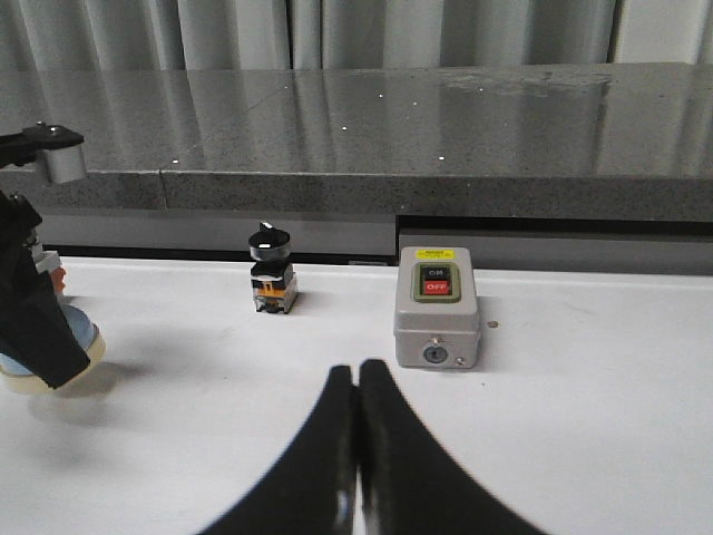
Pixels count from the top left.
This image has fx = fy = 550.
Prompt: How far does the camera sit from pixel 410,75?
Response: 95 centimeters

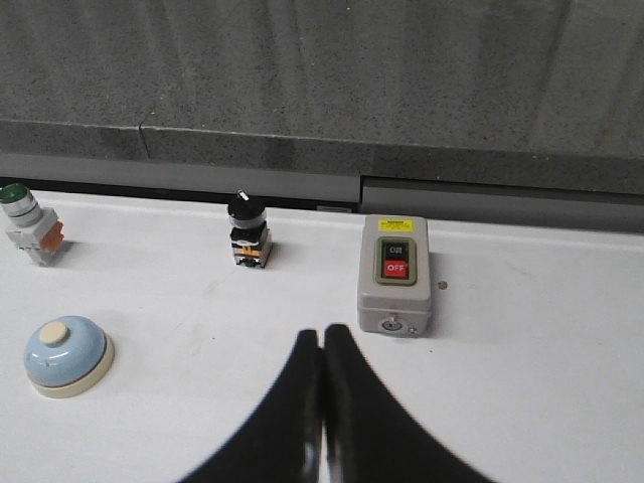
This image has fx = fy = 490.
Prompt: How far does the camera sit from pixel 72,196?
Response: 57 centimeters

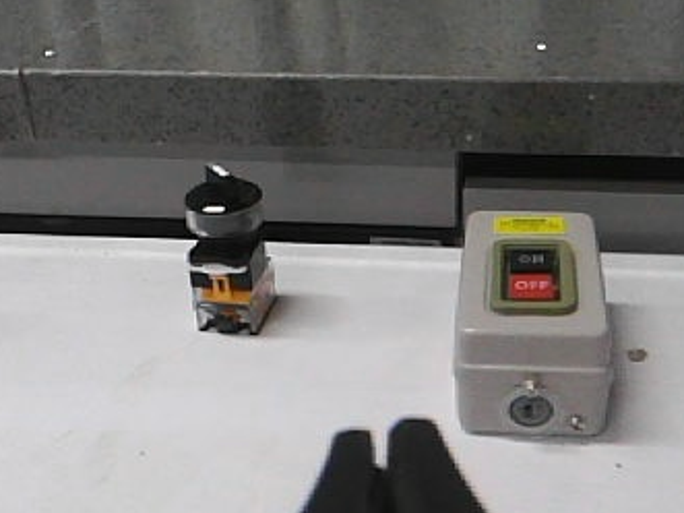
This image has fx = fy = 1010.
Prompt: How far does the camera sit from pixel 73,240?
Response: 56 centimeters

